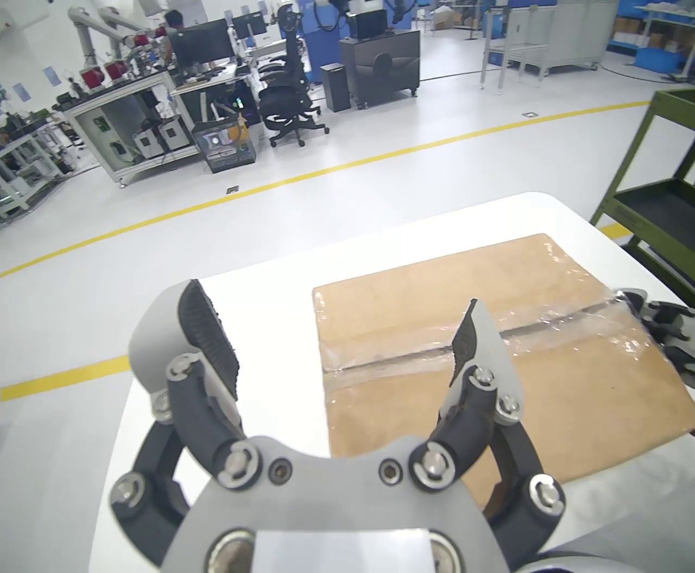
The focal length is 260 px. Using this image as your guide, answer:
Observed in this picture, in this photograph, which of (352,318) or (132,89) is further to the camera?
(132,89)

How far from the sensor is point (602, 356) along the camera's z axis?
224mm

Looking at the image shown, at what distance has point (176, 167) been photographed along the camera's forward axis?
9.637 ft

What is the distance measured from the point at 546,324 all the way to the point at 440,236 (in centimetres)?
38.1

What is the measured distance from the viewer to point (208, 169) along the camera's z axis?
8.983ft

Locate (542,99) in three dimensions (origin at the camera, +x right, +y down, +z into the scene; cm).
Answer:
(213.1, -199.7, 253.3)

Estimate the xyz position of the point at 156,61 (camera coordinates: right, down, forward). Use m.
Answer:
(-1.944, -2.425, 2.531)

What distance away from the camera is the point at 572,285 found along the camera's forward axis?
26.7 cm

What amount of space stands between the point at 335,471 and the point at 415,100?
12.638ft

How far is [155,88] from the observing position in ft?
9.363

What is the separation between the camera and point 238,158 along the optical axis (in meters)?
2.596

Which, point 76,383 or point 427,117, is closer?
point 76,383

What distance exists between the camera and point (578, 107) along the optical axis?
2.312m

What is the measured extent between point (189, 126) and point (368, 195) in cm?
215.4

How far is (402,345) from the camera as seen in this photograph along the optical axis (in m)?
0.265

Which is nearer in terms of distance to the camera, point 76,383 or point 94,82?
point 76,383

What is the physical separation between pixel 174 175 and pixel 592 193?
3675mm
